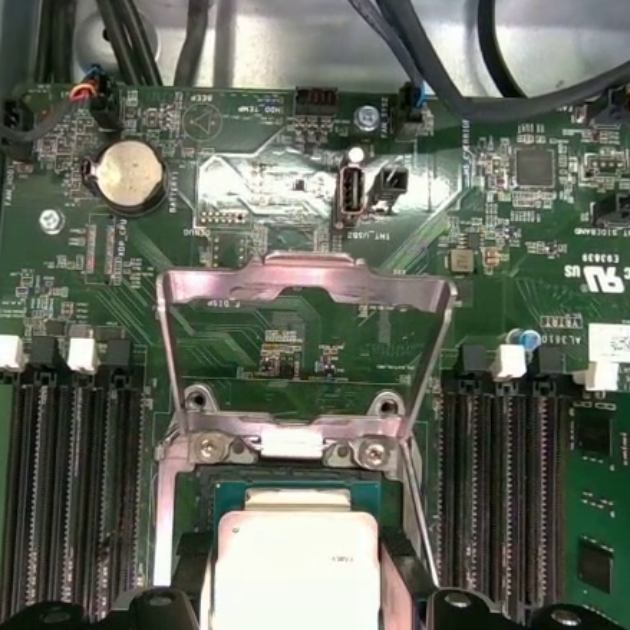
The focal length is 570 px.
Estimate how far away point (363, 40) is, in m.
0.19
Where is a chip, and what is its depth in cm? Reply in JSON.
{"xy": [534, 164], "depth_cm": 17.2}
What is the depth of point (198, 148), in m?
0.17
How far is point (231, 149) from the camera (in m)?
0.17
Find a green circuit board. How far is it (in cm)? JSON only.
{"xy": [492, 215], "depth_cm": 17.2}
